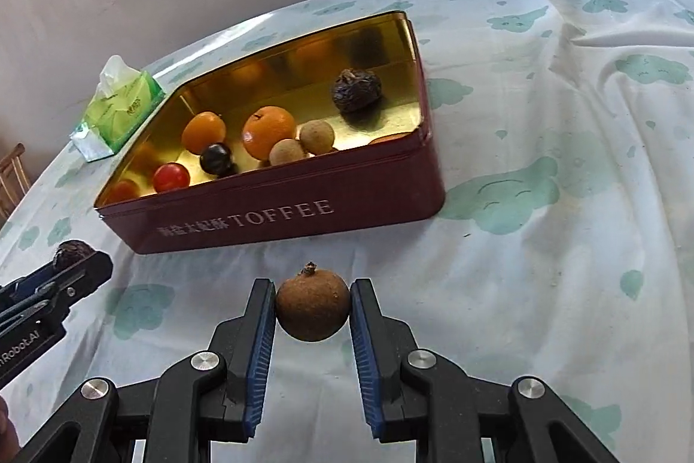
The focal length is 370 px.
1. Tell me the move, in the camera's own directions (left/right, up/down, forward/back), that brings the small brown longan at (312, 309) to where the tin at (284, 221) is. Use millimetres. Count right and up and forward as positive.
-15, 21, 90
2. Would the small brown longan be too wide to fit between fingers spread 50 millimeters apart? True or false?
False
